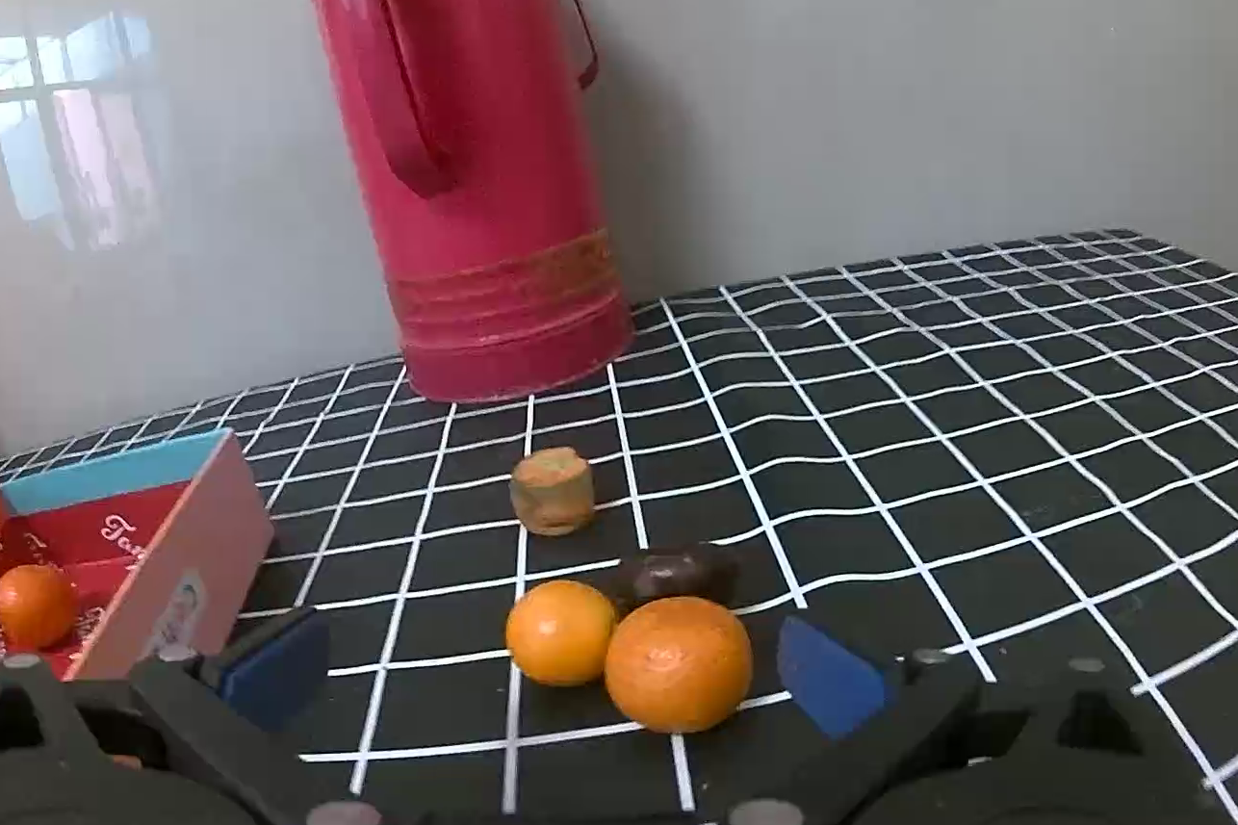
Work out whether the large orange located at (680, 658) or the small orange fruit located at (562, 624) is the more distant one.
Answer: the small orange fruit
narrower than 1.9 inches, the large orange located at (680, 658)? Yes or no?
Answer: yes
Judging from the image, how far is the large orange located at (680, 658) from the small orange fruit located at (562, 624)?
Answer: 1.6 inches
